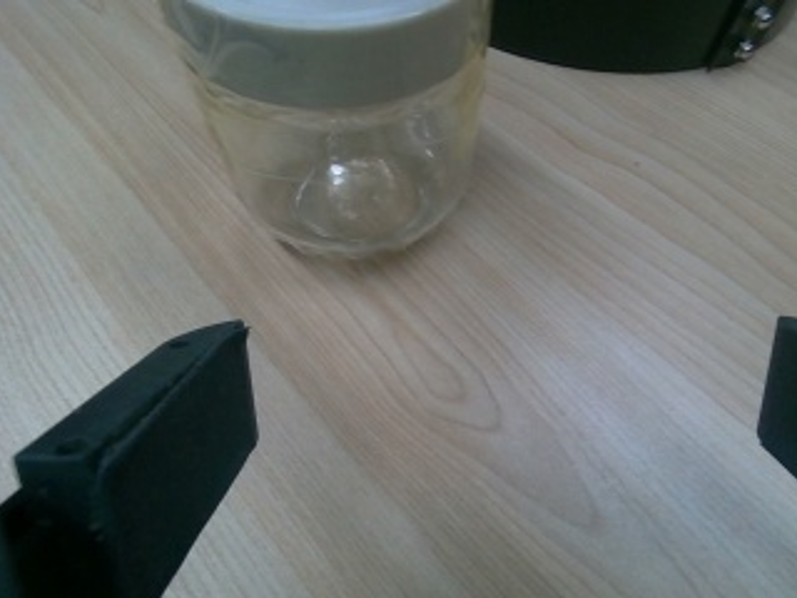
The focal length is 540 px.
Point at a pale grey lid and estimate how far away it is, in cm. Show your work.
Location: (300, 53)
Endpoints: (188, 53), (466, 53)
Size in pixels = 466 - 188 = 278 px
Physical size ≈ 6.2 cm
Distance = focal length * physical size / size in pixels = 540 * 6.2 / 278 = 12.0 cm
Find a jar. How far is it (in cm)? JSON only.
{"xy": [339, 80], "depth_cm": 11.5}
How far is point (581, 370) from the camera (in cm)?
16.9
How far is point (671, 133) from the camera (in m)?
0.231
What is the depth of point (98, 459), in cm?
5.5
